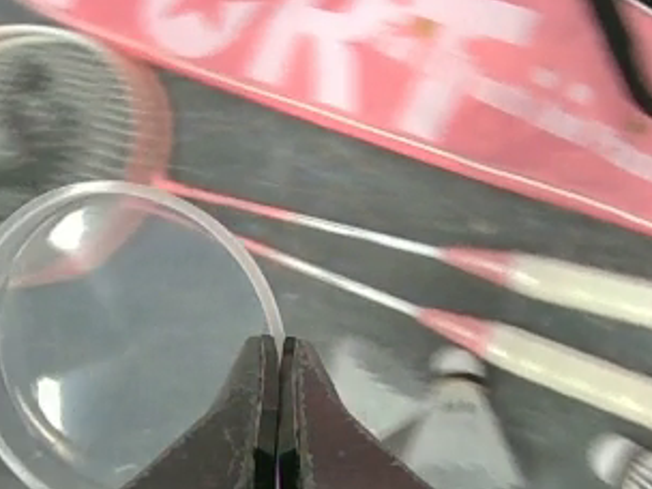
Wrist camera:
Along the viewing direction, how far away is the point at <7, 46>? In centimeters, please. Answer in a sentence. The z-distance from the camera to the point at <7, 46> is 64.8 cm.
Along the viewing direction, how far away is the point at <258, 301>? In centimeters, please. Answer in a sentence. The z-distance from the camera to the point at <258, 301> is 15.8 cm.
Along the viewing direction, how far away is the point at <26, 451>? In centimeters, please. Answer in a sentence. The z-distance from the camera to the point at <26, 451> is 15.8 cm.
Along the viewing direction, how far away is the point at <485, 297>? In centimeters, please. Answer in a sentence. The z-distance from the camera to the point at <485, 297> is 50.8 cm.
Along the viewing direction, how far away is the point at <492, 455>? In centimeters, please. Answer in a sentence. The z-distance from the camera to the point at <492, 455> is 44.7 cm.
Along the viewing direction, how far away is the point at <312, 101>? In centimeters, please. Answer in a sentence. The z-distance from the camera to the point at <312, 101> is 56.1 cm.
